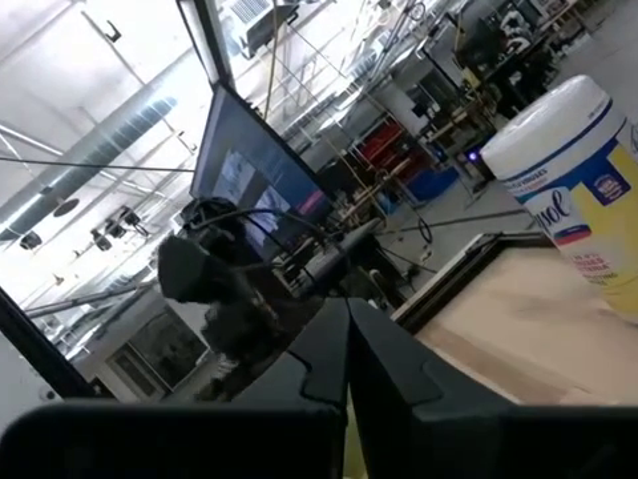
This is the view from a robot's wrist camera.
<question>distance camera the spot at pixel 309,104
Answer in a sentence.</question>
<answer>The distance from the camera to the spot at pixel 309,104 is 5354 millimetres.</answer>
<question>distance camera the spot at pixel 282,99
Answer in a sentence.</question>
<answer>The distance from the camera to the spot at pixel 282,99 is 5203 millimetres.</answer>
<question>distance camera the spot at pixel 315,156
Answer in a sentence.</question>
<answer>The distance from the camera to the spot at pixel 315,156 is 5519 millimetres.</answer>
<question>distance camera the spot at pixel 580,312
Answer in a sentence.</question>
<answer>The distance from the camera to the spot at pixel 580,312 is 479 millimetres.</answer>
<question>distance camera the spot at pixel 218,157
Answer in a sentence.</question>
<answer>The distance from the camera to the spot at pixel 218,157 is 1337 millimetres.</answer>
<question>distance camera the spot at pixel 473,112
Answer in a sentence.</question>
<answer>The distance from the camera to the spot at pixel 473,112 is 5093 millimetres.</answer>
